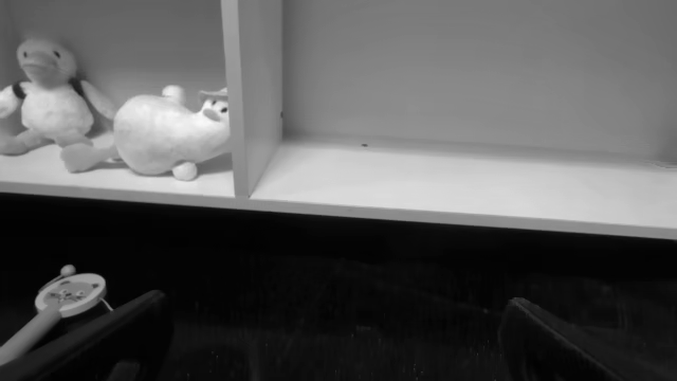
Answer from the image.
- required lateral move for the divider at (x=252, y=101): left
